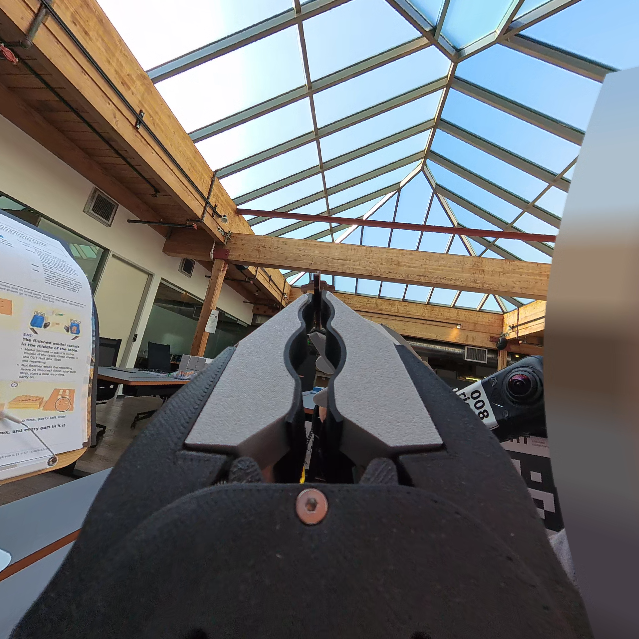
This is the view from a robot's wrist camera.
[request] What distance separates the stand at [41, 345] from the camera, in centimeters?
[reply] Roughly 40.3 cm.
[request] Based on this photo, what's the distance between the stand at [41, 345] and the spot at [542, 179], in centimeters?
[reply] ~671.0 cm
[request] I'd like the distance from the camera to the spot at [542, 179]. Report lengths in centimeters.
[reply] I'd estimate 478.7 cm.
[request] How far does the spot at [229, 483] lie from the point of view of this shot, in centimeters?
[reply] The camera is 5.7 cm from the spot at [229, 483].
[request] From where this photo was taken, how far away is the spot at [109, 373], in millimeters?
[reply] 2201 mm or so.
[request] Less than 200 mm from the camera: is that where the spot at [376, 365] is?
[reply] Yes
